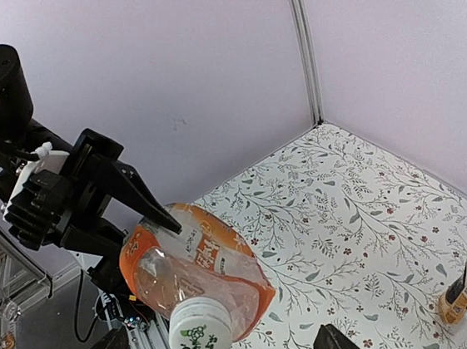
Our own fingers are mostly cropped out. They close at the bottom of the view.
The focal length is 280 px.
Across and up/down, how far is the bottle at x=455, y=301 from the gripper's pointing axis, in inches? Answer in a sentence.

The alignment correction needed for the bottle at x=455, y=301 in the gripper frame is 14 inches to the right and 7 inches down.

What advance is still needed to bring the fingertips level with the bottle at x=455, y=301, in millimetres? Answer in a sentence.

The remaining forward travel before the fingers are even with the bottle at x=455, y=301 is 147 millimetres.

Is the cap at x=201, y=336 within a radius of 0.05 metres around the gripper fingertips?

Yes.

